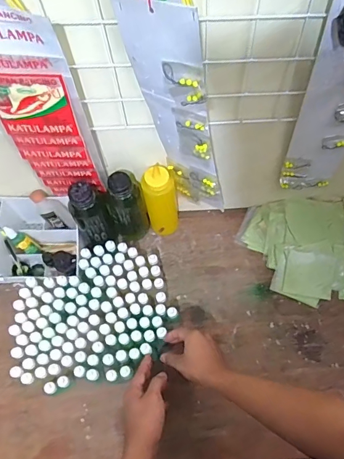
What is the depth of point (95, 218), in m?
0.711
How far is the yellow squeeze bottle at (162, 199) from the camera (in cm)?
76.5
